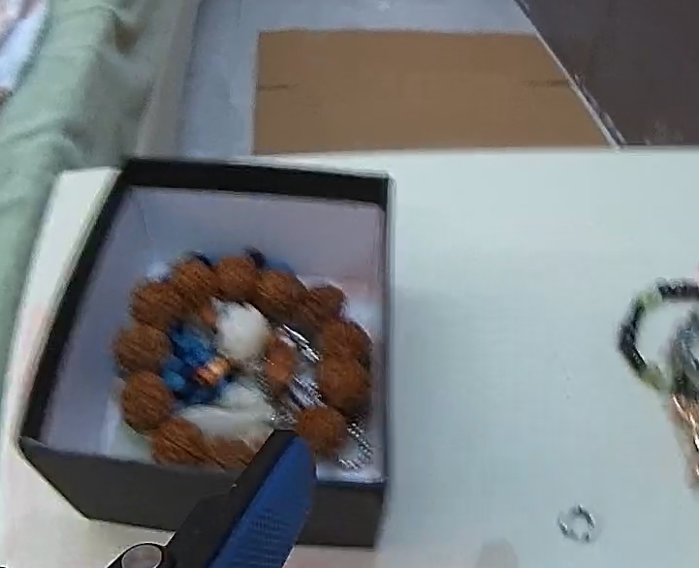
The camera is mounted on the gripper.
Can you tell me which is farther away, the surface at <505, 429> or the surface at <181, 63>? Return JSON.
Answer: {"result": "surface at <181, 63>"}
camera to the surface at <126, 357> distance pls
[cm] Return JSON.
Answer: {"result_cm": 18.8}
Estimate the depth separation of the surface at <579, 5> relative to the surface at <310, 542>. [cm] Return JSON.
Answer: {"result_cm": 96.2}
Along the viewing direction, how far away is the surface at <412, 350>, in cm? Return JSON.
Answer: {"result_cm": 23.5}
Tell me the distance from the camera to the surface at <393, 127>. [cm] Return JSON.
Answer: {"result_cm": 106.0}
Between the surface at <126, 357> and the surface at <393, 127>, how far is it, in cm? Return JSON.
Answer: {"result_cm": 93.6}
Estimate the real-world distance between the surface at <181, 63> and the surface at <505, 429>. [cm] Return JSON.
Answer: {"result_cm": 87.3}
